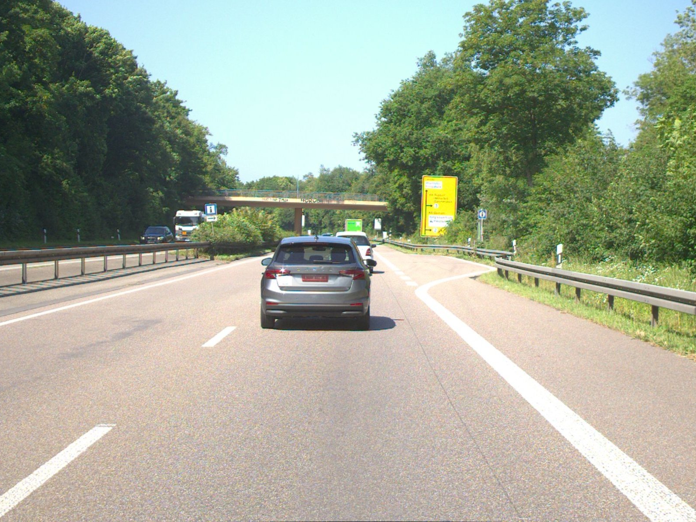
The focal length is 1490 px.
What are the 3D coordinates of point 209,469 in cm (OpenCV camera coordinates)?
(-91, 136, 979)

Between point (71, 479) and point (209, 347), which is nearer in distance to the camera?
point (71, 479)

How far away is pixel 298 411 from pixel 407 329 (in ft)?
35.7

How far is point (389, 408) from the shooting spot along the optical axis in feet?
43.1

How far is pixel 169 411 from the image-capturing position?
12.8m

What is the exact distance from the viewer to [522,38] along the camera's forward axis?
68114 millimetres

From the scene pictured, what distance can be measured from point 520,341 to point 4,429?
11062mm

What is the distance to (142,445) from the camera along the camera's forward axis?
10869 mm

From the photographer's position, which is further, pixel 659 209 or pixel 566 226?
pixel 566 226

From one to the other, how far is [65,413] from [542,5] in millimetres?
59494

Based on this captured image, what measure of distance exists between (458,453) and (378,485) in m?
1.51

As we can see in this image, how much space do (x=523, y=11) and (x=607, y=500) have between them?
6272 centimetres

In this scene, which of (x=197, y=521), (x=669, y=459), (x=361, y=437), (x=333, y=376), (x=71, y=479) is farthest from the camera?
(x=333, y=376)

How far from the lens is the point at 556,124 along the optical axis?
234ft

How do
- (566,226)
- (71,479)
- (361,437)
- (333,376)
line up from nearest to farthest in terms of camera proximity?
(71,479), (361,437), (333,376), (566,226)

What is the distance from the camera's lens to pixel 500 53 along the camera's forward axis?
69.3 meters

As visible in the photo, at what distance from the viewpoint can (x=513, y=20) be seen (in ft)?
237

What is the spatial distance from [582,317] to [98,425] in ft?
54.8

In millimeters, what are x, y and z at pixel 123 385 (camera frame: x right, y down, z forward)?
(-2221, 1221, 14772)

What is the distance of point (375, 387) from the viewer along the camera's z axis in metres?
14.8

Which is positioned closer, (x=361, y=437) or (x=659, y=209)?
(x=361, y=437)

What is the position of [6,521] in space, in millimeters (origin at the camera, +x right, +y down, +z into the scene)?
(-1815, 1374, 7951)

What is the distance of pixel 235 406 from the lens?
13136 millimetres
